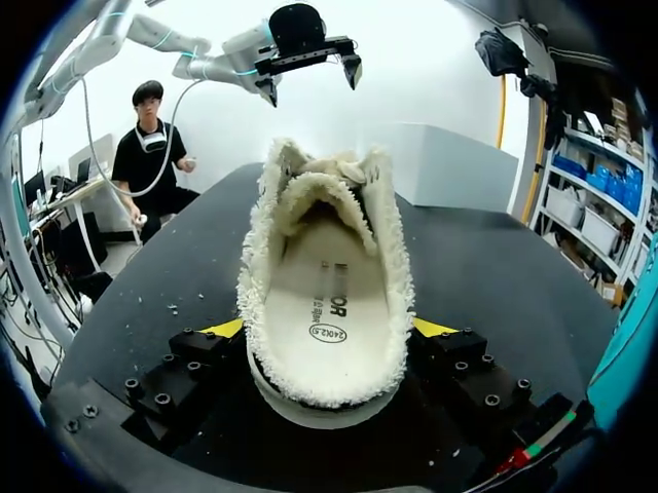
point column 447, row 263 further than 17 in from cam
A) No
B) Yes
A
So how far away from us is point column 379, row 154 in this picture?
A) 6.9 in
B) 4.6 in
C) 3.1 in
B
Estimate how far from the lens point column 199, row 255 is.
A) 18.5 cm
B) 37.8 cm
A
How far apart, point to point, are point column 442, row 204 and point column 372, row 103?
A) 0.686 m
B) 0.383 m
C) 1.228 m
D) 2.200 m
C
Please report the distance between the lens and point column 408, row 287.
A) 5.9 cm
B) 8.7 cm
B
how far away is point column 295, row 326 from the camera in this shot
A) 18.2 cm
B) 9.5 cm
B
